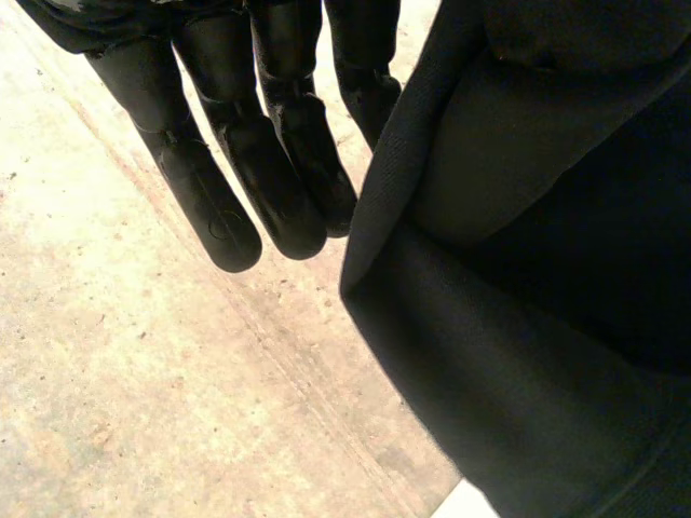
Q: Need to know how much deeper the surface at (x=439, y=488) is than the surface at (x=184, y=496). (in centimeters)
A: 9.0 centimeters.
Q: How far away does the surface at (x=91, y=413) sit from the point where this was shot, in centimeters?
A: 57.0 centimeters.
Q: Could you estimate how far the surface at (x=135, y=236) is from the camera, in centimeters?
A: 63.8 centimeters.
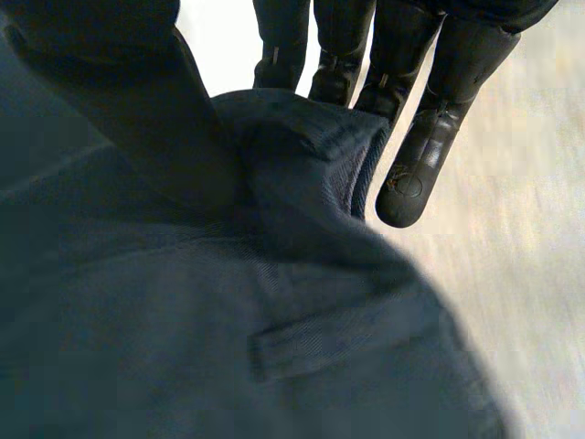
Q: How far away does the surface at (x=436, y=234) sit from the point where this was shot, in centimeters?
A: 64.9 centimeters.
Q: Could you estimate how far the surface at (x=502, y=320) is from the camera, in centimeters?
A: 54.9 centimeters.
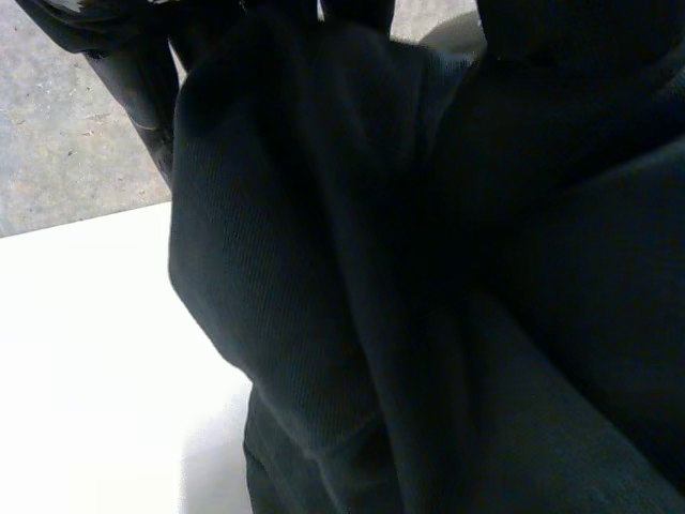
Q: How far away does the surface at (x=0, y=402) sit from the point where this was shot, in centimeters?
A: 29.3 centimeters.
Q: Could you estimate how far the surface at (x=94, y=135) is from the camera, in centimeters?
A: 61.2 centimeters.
